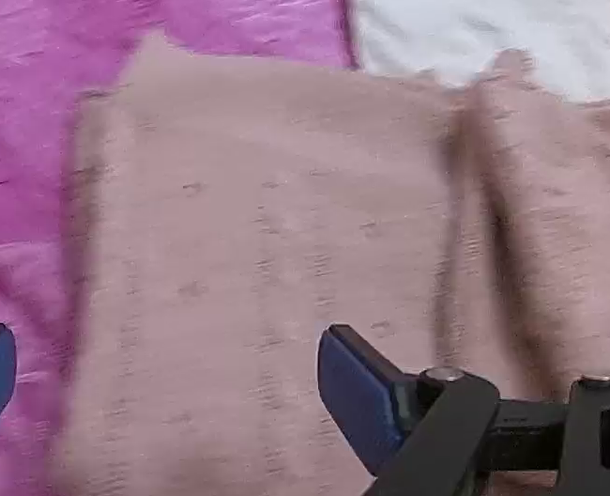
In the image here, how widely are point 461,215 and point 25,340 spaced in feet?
0.626

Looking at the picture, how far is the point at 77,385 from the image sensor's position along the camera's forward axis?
0.645 feet

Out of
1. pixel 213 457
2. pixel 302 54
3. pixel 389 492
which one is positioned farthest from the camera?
pixel 302 54

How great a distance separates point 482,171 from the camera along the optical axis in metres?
0.308

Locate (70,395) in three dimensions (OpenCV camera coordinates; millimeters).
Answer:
(-67, 44, 195)

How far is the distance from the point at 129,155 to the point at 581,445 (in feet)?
0.742

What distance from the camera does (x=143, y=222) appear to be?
0.836 feet

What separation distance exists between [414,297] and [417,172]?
72mm

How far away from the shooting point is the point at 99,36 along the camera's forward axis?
0.352 m

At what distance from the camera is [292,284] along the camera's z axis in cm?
26.6

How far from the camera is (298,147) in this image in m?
0.316

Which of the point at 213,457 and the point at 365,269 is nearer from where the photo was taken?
the point at 213,457

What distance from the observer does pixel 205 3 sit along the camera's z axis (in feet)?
1.276

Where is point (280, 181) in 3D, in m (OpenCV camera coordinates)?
(-0.010, -0.028, 0.297)

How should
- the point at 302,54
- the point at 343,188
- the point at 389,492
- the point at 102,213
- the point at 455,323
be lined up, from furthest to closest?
the point at 302,54
the point at 343,188
the point at 455,323
the point at 102,213
the point at 389,492

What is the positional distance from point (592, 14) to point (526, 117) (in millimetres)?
255

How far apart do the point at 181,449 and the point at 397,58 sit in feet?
0.914

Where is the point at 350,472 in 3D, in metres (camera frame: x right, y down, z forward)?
(0.017, 0.076, 0.230)

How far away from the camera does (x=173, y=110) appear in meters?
0.302

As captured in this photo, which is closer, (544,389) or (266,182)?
(544,389)

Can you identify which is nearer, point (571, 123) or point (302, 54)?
point (571, 123)

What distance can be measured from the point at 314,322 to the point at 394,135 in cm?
12.4

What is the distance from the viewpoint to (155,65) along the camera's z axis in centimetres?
31.3
